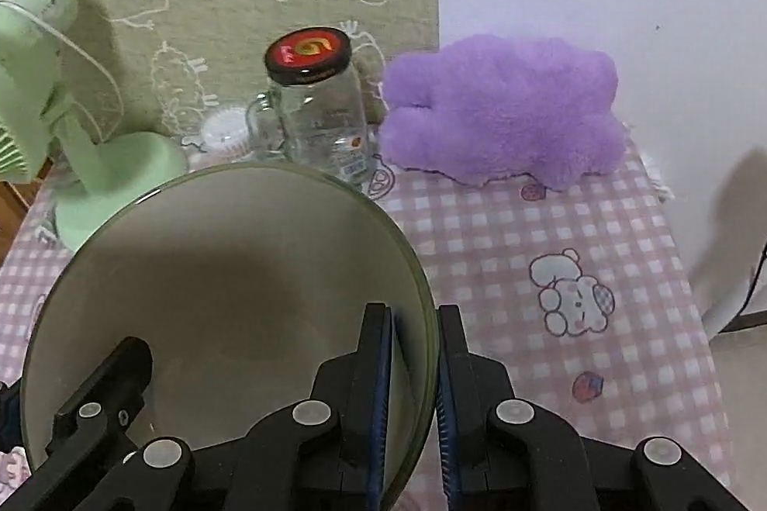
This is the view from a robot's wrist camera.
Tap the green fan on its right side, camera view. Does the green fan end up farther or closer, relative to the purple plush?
Farther

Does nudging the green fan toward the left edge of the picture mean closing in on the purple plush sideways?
No

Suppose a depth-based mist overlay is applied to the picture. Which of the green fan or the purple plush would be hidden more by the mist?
The purple plush

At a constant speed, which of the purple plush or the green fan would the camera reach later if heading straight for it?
The purple plush

